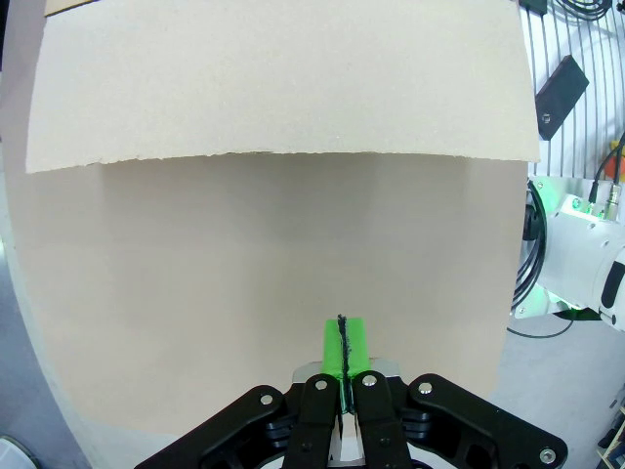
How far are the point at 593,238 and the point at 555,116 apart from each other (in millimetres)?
195

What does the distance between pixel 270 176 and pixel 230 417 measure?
249 millimetres

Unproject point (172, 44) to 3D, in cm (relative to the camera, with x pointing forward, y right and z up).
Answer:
(17.6, -8.2, 11.5)

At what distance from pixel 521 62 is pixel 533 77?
13.76 inches

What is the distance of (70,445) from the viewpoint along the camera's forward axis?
1.534 metres

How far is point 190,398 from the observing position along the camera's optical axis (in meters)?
0.387

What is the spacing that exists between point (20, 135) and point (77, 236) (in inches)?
5.59

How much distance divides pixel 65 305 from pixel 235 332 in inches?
8.49

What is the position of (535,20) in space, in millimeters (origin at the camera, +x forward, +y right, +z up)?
(400, 356, 347)

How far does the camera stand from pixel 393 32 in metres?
0.178

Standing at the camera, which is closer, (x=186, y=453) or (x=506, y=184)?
(x=186, y=453)

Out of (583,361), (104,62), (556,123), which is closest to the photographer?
(104,62)

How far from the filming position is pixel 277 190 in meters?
0.321

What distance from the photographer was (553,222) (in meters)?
0.456

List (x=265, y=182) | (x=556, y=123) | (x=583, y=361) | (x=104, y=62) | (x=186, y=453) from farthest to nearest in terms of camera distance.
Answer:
1. (x=583, y=361)
2. (x=556, y=123)
3. (x=265, y=182)
4. (x=104, y=62)
5. (x=186, y=453)

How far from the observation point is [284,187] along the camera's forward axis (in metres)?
0.321

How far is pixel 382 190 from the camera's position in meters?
0.324

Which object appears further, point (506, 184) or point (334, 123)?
point (506, 184)

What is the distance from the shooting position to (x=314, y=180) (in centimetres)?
32.0

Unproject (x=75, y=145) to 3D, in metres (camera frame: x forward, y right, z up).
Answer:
(0.179, -0.145, 0.058)

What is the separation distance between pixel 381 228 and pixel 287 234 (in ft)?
0.294

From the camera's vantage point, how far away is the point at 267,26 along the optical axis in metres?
0.177

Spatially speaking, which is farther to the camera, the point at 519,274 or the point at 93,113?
the point at 519,274
